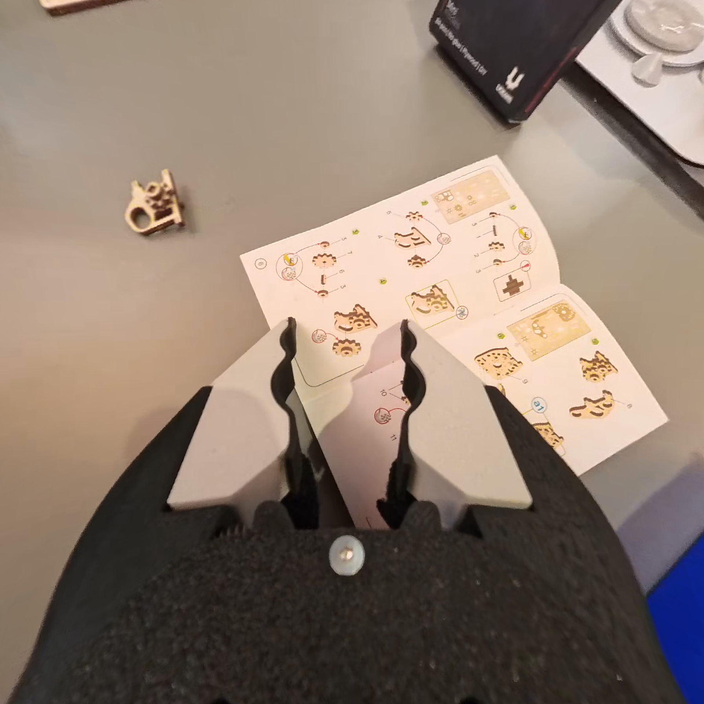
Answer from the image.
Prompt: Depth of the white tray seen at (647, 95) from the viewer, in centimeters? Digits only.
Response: 22

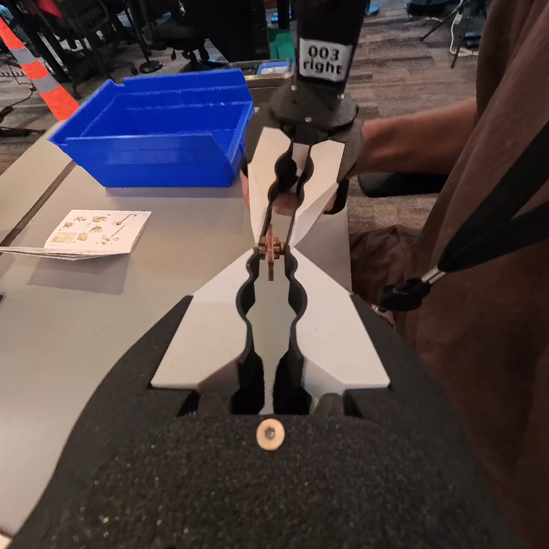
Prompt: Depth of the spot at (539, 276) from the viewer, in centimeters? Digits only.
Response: 15

